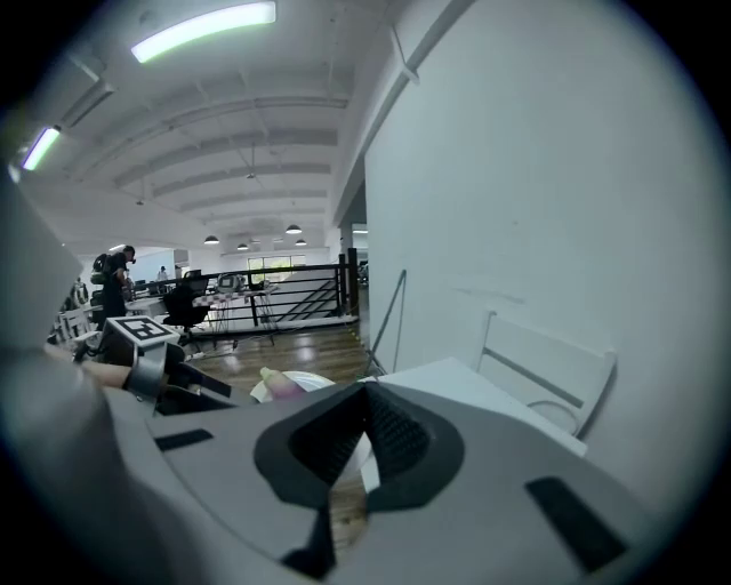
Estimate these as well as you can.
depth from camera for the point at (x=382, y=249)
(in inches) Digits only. 50.0
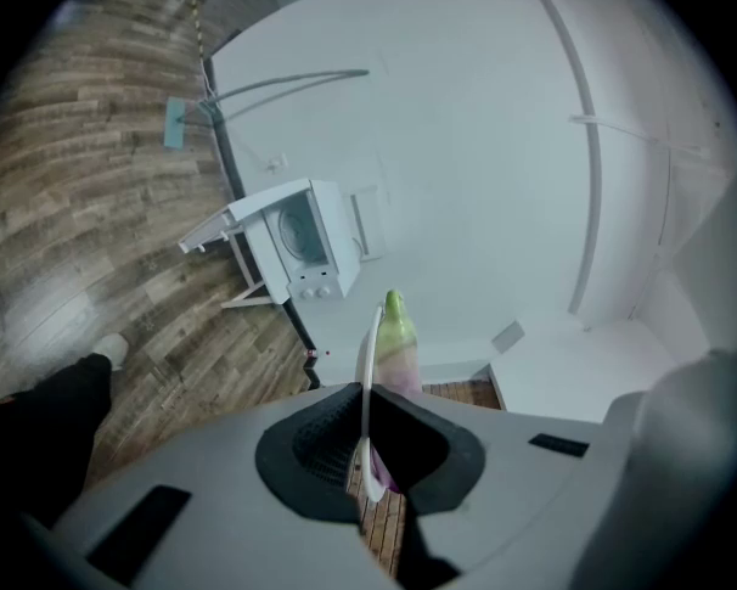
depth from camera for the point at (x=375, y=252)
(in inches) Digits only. 36.6
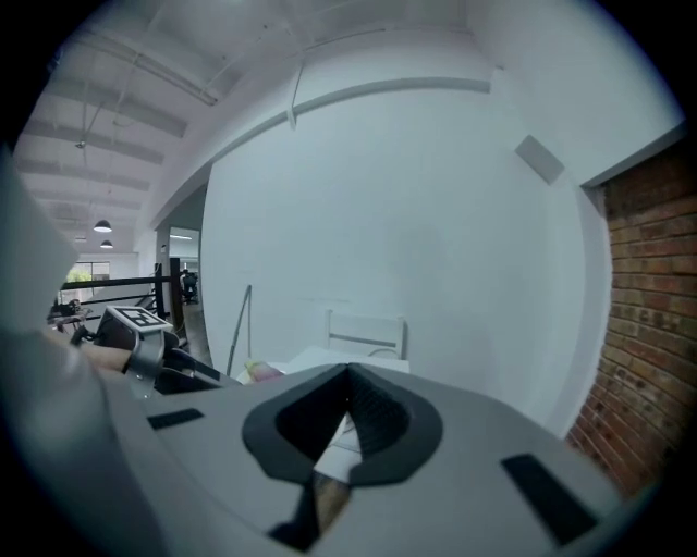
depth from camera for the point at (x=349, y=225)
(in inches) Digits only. 28.1
